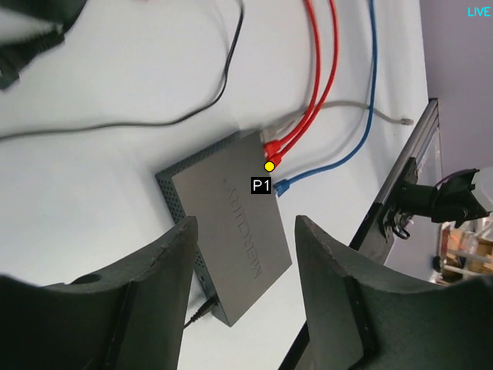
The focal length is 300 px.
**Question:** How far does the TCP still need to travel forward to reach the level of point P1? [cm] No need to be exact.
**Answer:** 14 centimetres.

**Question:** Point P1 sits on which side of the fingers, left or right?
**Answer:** Right.

